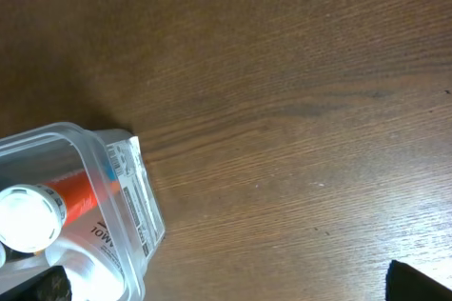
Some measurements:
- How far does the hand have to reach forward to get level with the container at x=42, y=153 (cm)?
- 20.5 cm.
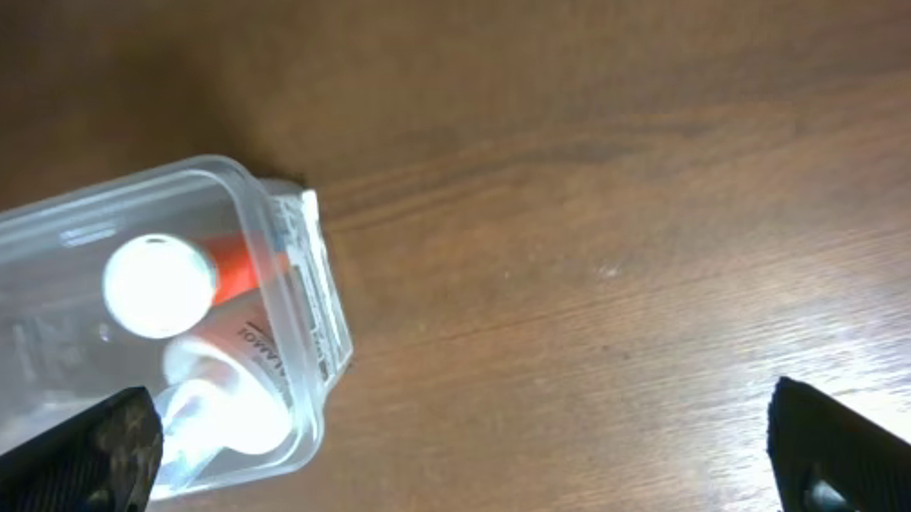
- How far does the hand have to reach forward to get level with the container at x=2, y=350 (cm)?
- 21.8 cm.
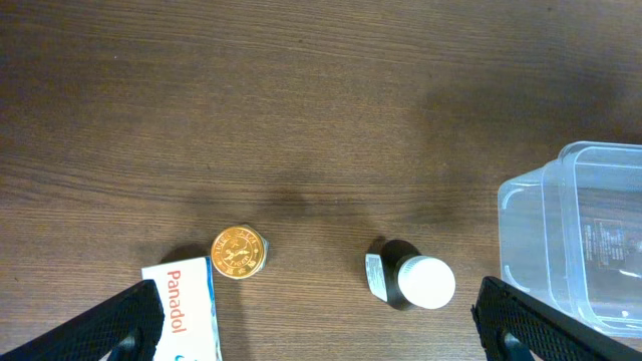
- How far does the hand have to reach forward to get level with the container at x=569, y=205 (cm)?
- 12.5 cm.
